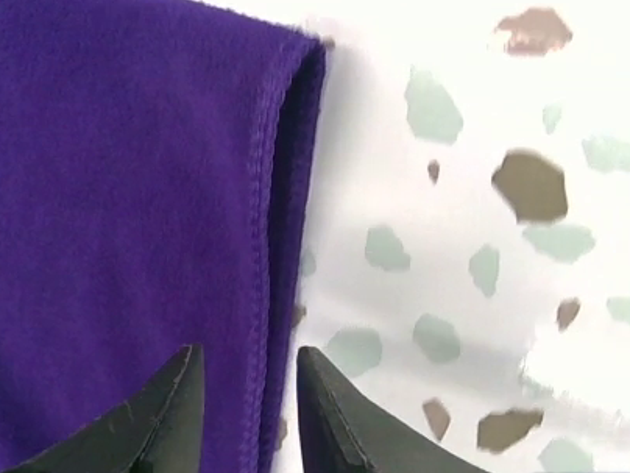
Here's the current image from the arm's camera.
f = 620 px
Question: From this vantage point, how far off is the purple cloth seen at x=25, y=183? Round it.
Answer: 20 centimeters

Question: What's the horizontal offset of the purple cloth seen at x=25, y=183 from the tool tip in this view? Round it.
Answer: left: 7 centimeters

